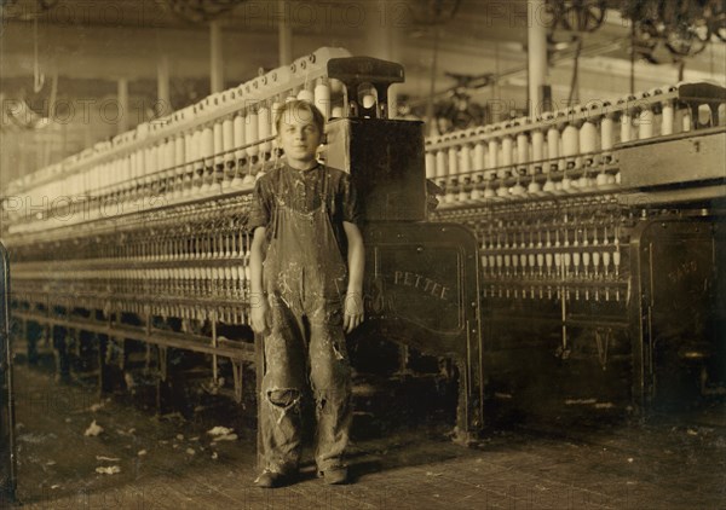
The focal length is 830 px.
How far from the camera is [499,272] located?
661cm

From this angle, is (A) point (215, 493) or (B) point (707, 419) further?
(B) point (707, 419)

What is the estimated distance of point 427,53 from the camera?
17266mm

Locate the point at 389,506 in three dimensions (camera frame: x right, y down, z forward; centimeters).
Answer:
(11, 105, 346)

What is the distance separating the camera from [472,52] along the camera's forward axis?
1775 centimetres

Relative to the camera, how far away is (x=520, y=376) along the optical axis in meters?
6.72

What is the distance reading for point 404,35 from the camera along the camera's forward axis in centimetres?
1478

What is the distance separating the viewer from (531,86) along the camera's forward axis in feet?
34.0

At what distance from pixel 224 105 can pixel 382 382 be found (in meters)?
2.12

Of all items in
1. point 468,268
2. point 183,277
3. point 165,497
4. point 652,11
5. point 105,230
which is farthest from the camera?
point 652,11

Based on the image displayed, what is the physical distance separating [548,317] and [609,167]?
1247 millimetres

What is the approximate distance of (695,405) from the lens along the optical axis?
5.48 meters

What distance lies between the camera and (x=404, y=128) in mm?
4430

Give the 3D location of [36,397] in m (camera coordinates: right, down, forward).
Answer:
(-2.89, 1.26, 7.38)

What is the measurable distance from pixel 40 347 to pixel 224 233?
7704mm

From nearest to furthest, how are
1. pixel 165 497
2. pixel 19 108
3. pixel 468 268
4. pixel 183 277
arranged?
pixel 165 497 → pixel 468 268 → pixel 183 277 → pixel 19 108

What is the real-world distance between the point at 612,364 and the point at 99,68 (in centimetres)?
1325

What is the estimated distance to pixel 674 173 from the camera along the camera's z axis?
4945mm

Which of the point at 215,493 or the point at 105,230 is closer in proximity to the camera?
the point at 215,493

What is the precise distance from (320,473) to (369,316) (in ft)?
2.69

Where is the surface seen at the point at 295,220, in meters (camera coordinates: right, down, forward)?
(-0.31, -0.16, 3.88)

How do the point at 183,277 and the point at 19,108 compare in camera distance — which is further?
the point at 19,108

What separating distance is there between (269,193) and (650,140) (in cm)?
254
